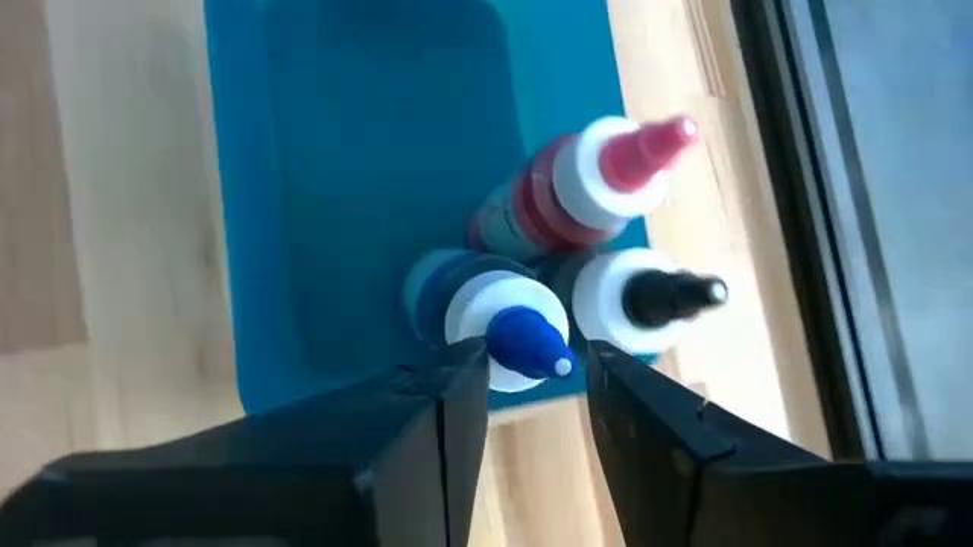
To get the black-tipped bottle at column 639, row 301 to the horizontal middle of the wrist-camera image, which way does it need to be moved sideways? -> left
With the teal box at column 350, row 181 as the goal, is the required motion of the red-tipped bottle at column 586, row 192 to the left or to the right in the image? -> left
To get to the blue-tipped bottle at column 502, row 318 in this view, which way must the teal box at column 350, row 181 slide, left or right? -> right
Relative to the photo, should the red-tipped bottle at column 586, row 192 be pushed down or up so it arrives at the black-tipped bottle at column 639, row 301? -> down
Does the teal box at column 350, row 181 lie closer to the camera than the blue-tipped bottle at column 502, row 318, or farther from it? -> farther
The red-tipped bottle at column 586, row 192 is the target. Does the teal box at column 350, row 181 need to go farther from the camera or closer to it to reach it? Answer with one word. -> closer
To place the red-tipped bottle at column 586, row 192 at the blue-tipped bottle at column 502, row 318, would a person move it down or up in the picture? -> down
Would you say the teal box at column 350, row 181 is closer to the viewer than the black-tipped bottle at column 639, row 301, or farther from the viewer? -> farther
